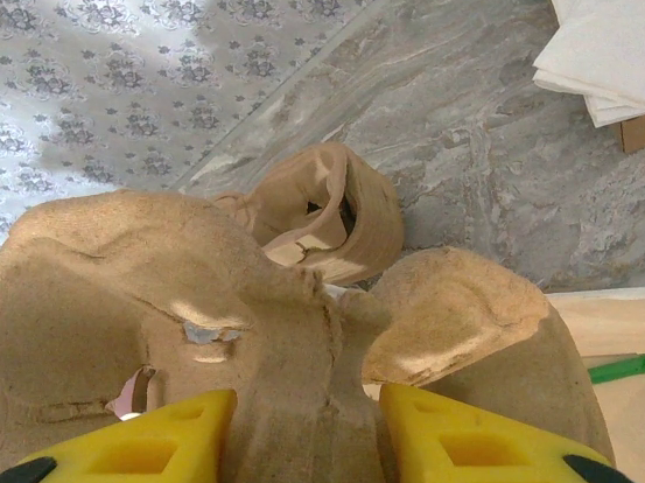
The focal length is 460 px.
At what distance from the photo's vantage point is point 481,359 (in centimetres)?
12.1

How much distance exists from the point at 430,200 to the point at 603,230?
0.489ft

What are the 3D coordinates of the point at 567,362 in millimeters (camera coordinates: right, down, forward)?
(62, 31, 118)

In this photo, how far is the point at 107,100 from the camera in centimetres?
57.6

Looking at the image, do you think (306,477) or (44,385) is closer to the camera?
(306,477)

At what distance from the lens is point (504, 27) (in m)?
0.448

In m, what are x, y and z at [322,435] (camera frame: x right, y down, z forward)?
(0.000, 0.031, 0.073)

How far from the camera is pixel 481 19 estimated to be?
465mm

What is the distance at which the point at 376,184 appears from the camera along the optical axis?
39.0 cm

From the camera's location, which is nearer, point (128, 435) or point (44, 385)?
point (128, 435)

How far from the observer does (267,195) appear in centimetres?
39.9

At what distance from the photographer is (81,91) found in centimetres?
55.2

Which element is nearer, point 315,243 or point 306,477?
point 306,477

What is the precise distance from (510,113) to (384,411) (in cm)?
40.3

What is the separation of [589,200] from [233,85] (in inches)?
18.03

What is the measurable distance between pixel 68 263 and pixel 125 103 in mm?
555

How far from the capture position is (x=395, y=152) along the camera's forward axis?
49.0cm

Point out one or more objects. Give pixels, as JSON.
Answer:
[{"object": "single pulp carrier", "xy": [222, 307]}]
